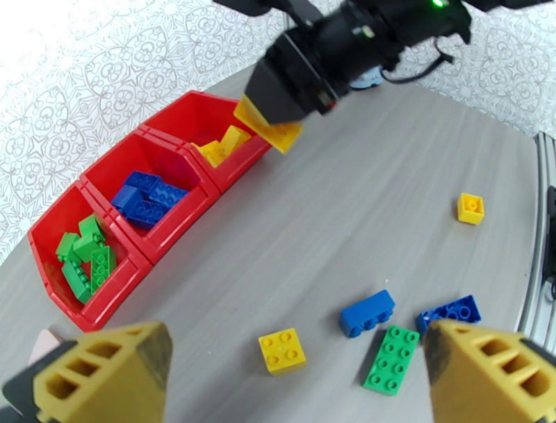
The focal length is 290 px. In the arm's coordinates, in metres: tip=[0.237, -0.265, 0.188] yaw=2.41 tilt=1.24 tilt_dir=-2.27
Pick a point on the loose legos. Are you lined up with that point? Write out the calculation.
Loose legos: pixel (367, 314)
Spot straight below the gripper: (307, 392)
Offset right in the image ≈ 0.054 m
Offset up in the image ≈ 0.065 m
Image right, in the arm's axes = (cos(yaw), sin(yaw)) = (cos(2.41), sin(2.41)) = (-0.744, 0.668)
Image up, in the arm's axes = (-sin(yaw), cos(yaw)) = (-0.668, -0.744)
Move = offset right × image right + offset up × image up = 0.054 × (-0.744, 0.668) + 0.065 × (-0.668, -0.744) = (-0.084, -0.012) m
New position = tip + move = (0.237, -0.265) + (-0.084, -0.012) = (0.153, -0.277) m
Length of the move = √((-0.084)² + (-0.012)²) = 0.085 m
Lined up (within 0.02 m)? 0.085 ≥ 0.02, so no
